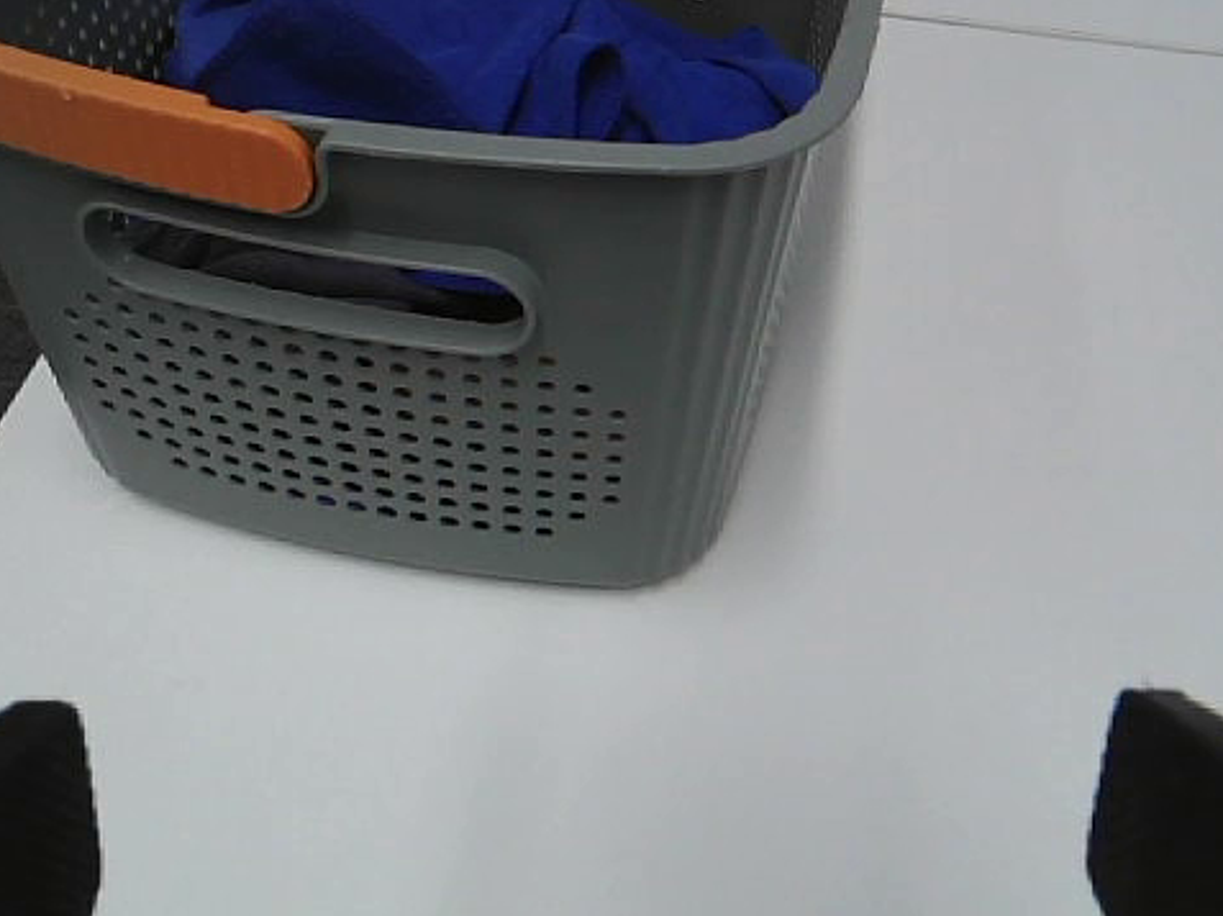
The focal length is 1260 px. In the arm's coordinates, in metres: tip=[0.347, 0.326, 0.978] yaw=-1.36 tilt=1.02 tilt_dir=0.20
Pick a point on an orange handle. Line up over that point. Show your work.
Orange handle: pixel (39, 111)
Spot straight below the gripper: below the picture
Gap right in the picture ≈ -0.124 m
Gap up in the picture ≈ 0.193 m
Picture right, in the arm's axes = (cos(yaw), sin(yaw)) = (cos(-1.36), sin(-1.36)) = (0.209, -0.978)
Picture up, in the arm's axes = (-sin(yaw), cos(yaw)) = (0.978, 0.209)
Move = gap right × picture right + gap up × picture up = -0.124 × (0.209, -0.978) + 0.193 × (0.978, 0.209) = (0.163, 0.162) m
Goal = tip + move = (0.347, 0.326) + (0.163, 0.162) = (0.510, 0.488) m
Length of the move = √(0.163² + 0.162²) = 0.230 m
Lined up already (within 0.02 m)? 0.230 ≥ 0.02, so no
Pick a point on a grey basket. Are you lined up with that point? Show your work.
Grey basket: pixel (424, 409)
Spot straight below the gripper: below the picture
Gap right in the picture ≈ -0.041 m
Gap up in the picture ≈ 0.183 m
Picture right, in the arm's axes = (cos(yaw), sin(yaw)) = (cos(-1.36), sin(-1.36)) = (0.209, -0.978)
Picture up, in the arm's axes = (-sin(yaw), cos(yaw)) = (0.978, 0.209)
Move = gap right × picture right + gap up × picture up = -0.041 × (0.209, -0.978) + 0.183 × (0.978, 0.209) = (0.170, 0.078) m
Goal = tip + move = (0.347, 0.326) + (0.170, 0.078) = (0.517, 0.404) m
Length of the move = √(0.170² + 0.078²) = 0.187 m
Lined up (within 0.02 m)? 0.187 ≥ 0.02, so no
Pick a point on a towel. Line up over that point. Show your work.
Towel: pixel (475, 26)
Spot straight below the gripper: below the picture
Gap right in the picture ≈ -0.037 m
Gap up in the picture ≈ 0.381 m
Picture right, in the arm's axes = (cos(yaw), sin(yaw)) = (cos(-1.36), sin(-1.36)) = (0.209, -0.978)
Picture up, in the arm's axes = (-sin(yaw), cos(yaw)) = (0.978, 0.209)
Move = gap right × picture right + gap up × picture up = -0.037 × (0.209, -0.978) + 0.381 × (0.978, 0.209) = (0.365, 0.116) m
Goal = tip + move = (0.347, 0.326) + (0.365, 0.116) = (0.712, 0.442) m
Length of the move = √(0.365² + 0.116²) = 0.383 m
Lined up already (within 0.02 m)? 0.383 ≥ 0.02, so no
